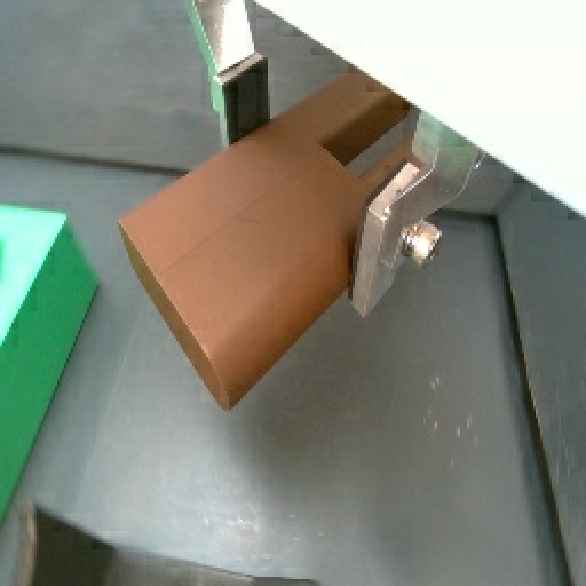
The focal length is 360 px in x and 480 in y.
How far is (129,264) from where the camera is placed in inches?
10.42

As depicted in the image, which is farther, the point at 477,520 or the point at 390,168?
the point at 477,520

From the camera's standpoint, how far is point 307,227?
0.126 m

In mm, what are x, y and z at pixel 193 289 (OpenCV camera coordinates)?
(-29, -1, 112)

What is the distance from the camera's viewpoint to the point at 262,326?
0.110 m

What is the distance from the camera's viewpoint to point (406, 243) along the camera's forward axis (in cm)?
11.6

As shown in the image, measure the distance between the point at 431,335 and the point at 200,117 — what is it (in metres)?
0.216

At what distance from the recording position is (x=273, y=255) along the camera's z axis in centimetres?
12.0

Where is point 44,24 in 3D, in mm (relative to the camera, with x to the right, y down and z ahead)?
(-199, -166, 291)

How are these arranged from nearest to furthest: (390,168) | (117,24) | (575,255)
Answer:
(390,168), (575,255), (117,24)

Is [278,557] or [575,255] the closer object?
[278,557]

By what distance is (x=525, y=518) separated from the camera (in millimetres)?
188

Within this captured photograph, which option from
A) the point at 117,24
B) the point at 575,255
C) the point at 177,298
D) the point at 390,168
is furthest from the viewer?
the point at 117,24

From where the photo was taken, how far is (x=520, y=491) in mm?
194

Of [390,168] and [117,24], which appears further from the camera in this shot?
[117,24]

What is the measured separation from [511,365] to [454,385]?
4.1 cm

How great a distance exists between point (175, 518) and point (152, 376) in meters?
0.067

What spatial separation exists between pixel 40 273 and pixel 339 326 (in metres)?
0.182

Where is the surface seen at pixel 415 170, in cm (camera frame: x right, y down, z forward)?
(3.9, -2.8, 10.8)

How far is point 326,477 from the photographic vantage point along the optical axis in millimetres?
198

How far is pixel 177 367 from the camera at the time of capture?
0.227 metres

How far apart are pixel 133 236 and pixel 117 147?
215mm
